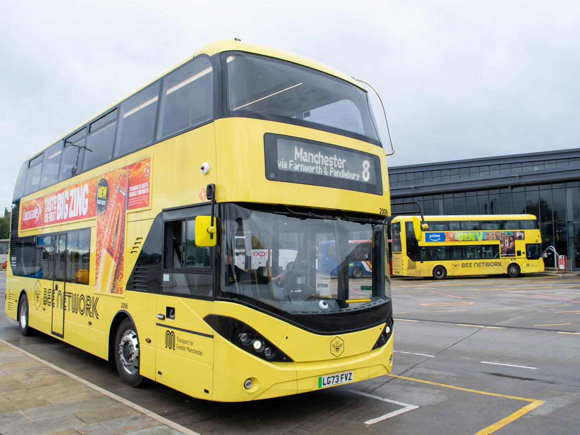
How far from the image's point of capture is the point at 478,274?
33.5 m

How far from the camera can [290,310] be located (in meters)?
5.13

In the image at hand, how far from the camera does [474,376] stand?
7.39 m

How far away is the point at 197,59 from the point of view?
603cm

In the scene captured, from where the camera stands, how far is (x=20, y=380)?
7.00 metres

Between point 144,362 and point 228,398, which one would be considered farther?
point 144,362

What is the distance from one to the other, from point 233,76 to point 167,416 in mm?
4176

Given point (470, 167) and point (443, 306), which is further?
point (470, 167)

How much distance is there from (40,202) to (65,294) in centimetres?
302

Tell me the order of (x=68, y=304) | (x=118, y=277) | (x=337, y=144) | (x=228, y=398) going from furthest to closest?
(x=68, y=304)
(x=118, y=277)
(x=337, y=144)
(x=228, y=398)

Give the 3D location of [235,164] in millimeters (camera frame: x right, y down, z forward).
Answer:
(-600, -592, 5126)

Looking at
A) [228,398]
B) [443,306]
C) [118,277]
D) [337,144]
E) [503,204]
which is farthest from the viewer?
[503,204]

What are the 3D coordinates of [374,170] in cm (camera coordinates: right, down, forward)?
(117, -66, 637)

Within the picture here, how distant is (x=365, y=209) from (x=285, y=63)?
85.8 inches

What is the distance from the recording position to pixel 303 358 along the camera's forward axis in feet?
16.9

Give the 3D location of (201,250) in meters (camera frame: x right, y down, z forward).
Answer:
(-1.03, 0.39, 5.43)

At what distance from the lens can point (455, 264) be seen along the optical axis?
109ft

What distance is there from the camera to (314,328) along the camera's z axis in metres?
5.21

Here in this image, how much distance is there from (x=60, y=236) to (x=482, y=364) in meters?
8.68

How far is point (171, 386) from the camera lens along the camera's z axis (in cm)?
581

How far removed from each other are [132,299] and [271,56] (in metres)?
3.98

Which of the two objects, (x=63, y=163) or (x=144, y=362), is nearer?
(x=144, y=362)

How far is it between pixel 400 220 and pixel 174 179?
27830mm
